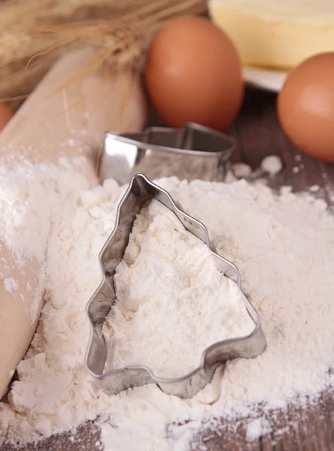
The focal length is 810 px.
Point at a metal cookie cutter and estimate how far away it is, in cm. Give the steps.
Position in the image: (109, 298)
Edges: (132, 178), (181, 396)
Size in the image = sqrt((181 - 132)^2 + (396 - 178)^2) = 223 px
True size ≈ 7.3 cm
Distance = focal length * true size / size in the image = 810 * 7.3 / 223 = 26.5 cm
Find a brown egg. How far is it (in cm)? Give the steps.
Position in the image: (194, 74)
Edges: (173, 19), (218, 129)
Size in the image = sqrt((218 - 173)^2 + (129 - 19)^2) = 119 px
True size ≈ 5.5 cm
Distance = focal length * true size / size in the image = 810 * 5.5 / 119 = 37.4 cm
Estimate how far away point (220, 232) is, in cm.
29.3
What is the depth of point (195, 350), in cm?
26.3
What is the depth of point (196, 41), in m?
0.37
